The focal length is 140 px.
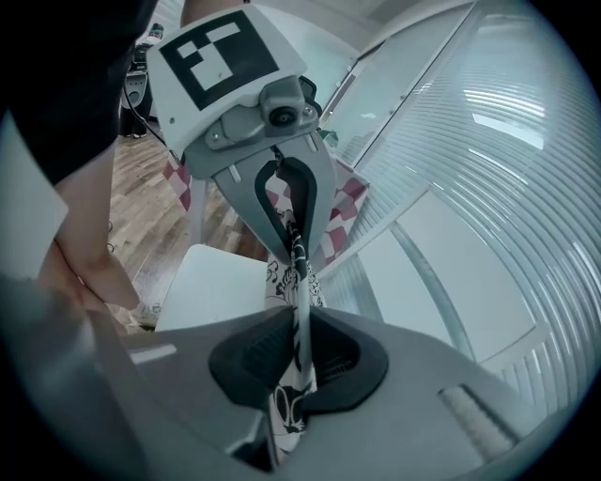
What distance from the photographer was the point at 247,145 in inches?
3.78

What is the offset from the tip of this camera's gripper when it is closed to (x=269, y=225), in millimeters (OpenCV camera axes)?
(-20, -60, 17)

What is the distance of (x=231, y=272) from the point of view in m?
0.341

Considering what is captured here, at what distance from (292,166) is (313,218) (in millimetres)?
51

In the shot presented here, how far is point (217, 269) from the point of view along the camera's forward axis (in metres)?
0.328

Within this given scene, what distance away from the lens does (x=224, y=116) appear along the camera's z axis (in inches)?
3.00

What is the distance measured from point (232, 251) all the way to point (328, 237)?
659mm

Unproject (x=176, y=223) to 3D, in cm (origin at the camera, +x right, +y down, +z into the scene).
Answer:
(-84.0, -7.2, 76.9)

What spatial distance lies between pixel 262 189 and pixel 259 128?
0.166 ft

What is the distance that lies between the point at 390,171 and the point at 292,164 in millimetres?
504

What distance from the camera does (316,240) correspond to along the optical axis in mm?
137

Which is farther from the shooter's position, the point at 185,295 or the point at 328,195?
the point at 185,295

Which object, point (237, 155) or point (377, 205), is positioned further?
point (377, 205)

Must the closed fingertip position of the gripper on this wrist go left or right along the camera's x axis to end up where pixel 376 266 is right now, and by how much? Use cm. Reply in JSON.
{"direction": "right", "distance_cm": 18.5}

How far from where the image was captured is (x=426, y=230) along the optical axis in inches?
8.86

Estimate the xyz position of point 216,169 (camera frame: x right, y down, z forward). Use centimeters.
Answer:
(-6.7, -5.1, 9.7)

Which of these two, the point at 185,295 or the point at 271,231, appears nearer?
the point at 271,231

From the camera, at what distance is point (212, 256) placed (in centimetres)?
34.1

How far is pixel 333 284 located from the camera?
21.38 inches

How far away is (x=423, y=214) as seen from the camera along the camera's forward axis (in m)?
0.241

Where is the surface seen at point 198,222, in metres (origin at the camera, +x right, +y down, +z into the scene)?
(-0.427, -0.049, 0.515)

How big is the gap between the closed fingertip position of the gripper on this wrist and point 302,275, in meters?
0.022

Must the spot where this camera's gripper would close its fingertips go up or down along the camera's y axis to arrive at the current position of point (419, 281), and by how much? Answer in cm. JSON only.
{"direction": "down", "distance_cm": 3.6}

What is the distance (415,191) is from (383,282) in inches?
8.79

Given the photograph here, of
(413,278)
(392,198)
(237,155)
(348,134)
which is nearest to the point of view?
(237,155)

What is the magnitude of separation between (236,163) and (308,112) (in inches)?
2.81

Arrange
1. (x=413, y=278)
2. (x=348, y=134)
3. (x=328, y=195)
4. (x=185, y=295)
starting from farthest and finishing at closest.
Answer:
(x=348, y=134), (x=185, y=295), (x=413, y=278), (x=328, y=195)
